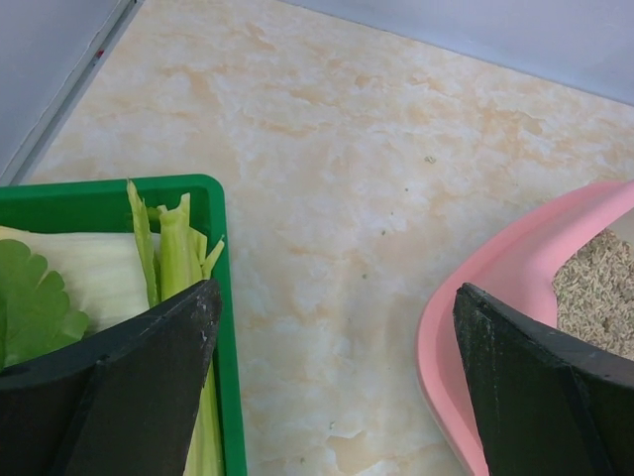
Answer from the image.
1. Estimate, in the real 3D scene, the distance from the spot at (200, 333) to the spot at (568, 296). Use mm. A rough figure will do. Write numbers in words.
three hundred fifty-one millimetres
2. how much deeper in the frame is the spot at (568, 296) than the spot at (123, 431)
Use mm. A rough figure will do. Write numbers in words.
two hundred eighty-four millimetres
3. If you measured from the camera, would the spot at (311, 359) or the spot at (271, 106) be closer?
the spot at (311, 359)
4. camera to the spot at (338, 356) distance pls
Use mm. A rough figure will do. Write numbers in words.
three hundred forty-eight millimetres
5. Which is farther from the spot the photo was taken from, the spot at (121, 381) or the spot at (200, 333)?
the spot at (200, 333)
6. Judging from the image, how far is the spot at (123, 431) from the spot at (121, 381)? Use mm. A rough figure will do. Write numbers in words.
ten millimetres
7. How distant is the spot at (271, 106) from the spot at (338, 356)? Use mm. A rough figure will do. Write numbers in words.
two hundred sixty-one millimetres
